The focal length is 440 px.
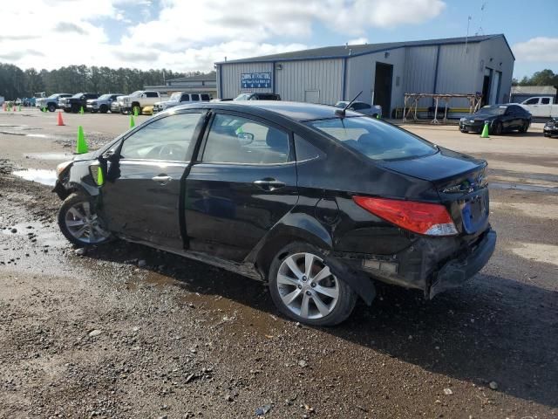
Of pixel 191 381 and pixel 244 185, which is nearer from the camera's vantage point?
pixel 191 381

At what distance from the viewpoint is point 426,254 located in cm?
289

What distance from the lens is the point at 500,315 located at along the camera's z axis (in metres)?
3.54

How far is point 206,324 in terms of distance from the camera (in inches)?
135

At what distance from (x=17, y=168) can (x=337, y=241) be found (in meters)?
9.50

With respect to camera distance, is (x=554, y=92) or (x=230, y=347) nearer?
(x=230, y=347)

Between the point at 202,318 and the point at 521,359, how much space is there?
7.63ft

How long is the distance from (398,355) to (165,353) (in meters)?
1.62

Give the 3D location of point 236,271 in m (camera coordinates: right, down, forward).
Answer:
(-0.36, 0.53, 3.73)

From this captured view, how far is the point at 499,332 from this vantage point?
10.8 ft

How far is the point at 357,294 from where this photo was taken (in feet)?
10.5

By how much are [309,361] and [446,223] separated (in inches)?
51.3

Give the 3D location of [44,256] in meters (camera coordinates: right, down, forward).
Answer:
(-2.57, 0.51, 4.79)

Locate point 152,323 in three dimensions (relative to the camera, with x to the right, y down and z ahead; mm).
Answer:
(-990, 888, 3426)

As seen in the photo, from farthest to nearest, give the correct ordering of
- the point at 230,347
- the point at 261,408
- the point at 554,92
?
the point at 554,92
the point at 230,347
the point at 261,408

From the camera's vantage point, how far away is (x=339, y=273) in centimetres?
312

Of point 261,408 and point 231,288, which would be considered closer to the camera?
point 261,408

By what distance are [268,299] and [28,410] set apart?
1928 mm

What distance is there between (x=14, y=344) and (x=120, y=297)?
2.95 feet

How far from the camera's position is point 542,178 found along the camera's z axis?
9.98 m

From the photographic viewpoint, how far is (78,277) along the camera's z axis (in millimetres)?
4270

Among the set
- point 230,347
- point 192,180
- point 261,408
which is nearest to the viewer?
point 261,408

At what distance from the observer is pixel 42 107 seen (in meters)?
45.7
